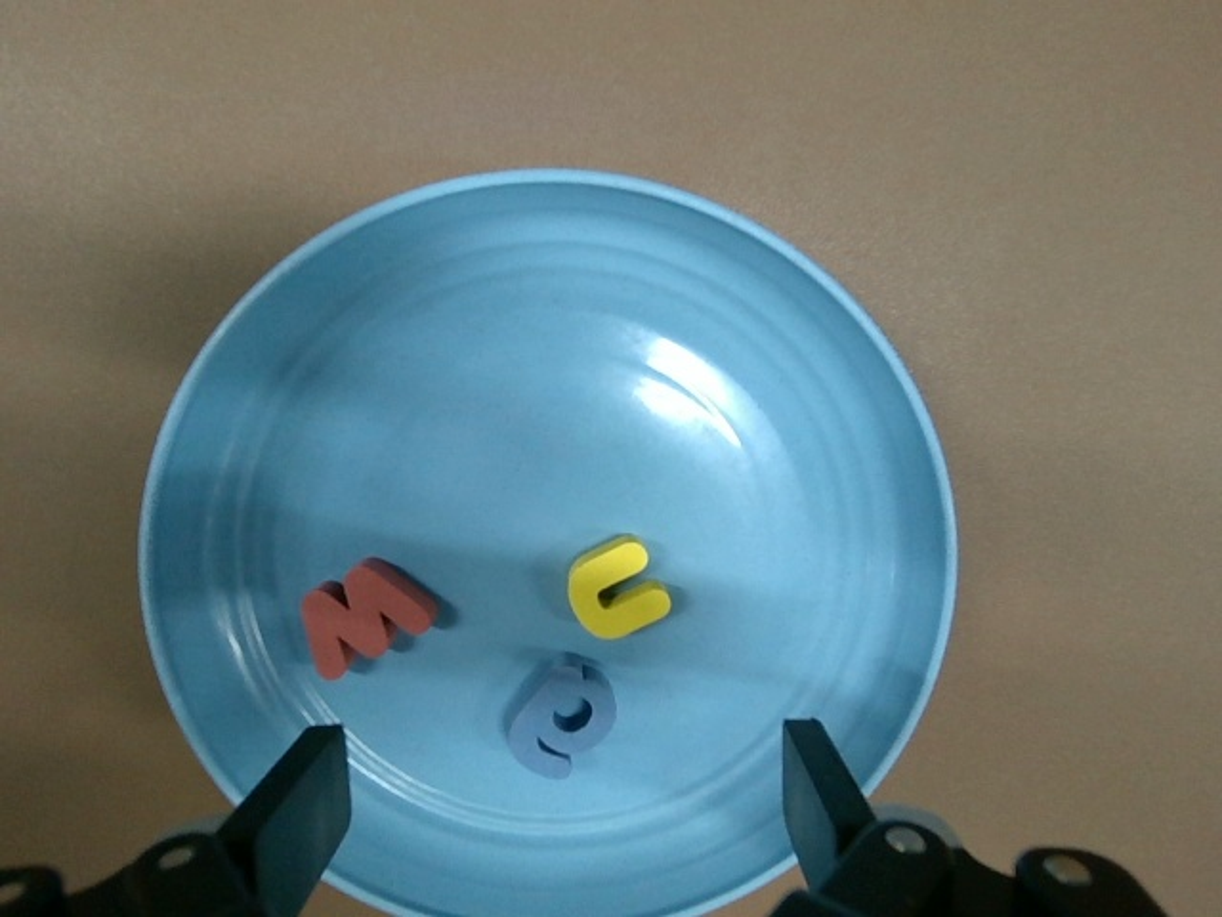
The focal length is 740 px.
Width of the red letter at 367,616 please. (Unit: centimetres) ~2.3 cm
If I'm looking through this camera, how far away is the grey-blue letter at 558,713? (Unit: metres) ~0.204 m
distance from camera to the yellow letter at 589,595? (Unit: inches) ~7.6 in
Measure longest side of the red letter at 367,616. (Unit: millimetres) ~32 mm
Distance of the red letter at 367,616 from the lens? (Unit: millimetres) ~192 mm
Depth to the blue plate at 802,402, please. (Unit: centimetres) ~18.9 cm
